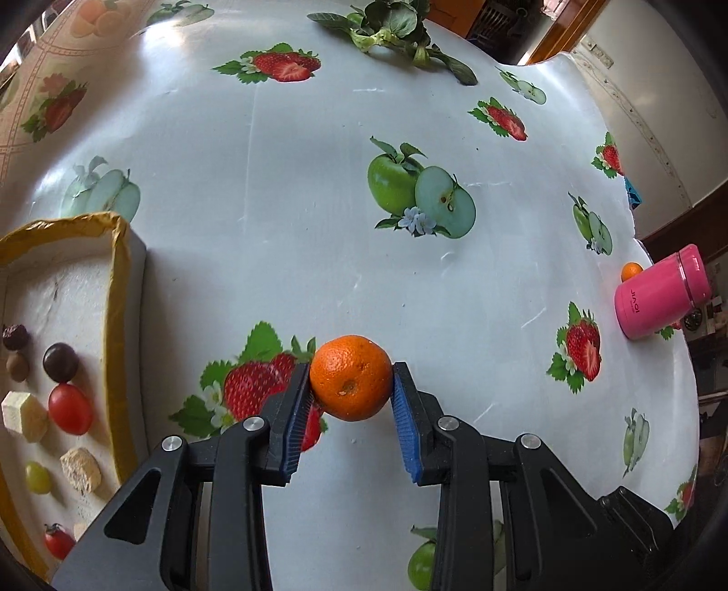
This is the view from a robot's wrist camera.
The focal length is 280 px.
the spot at (233, 334) camera range:
14 centimeters
the spot at (331, 403) depth (from camera):
10 centimeters
the spot at (348, 458) depth:
13 centimeters
sensor-to-spot at (511, 341) distance:
17 centimeters
the spot at (459, 134) z-depth:
22 centimeters
